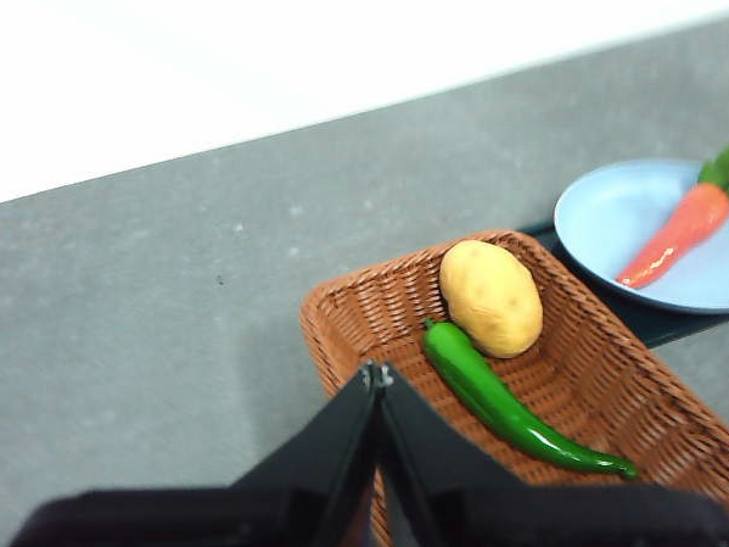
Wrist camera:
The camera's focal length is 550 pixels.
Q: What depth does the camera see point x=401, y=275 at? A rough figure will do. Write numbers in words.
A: forty-four centimetres
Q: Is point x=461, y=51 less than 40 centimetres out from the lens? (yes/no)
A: no
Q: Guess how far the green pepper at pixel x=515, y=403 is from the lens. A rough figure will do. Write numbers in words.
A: thirty-five centimetres
